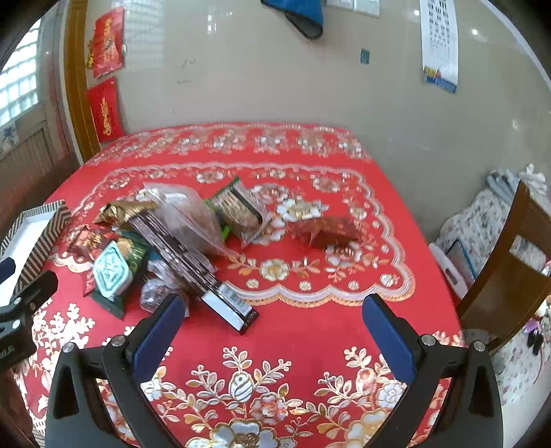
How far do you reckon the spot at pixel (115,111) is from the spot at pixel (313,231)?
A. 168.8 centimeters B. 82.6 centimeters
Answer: B
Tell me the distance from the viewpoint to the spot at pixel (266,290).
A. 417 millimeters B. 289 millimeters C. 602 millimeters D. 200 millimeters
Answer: D
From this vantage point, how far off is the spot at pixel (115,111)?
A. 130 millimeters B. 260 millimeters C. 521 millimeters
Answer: C
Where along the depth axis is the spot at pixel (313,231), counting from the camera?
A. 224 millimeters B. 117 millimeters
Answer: A
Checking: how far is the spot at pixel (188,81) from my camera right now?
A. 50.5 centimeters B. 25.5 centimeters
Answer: A
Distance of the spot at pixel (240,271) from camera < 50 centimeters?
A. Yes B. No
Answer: A
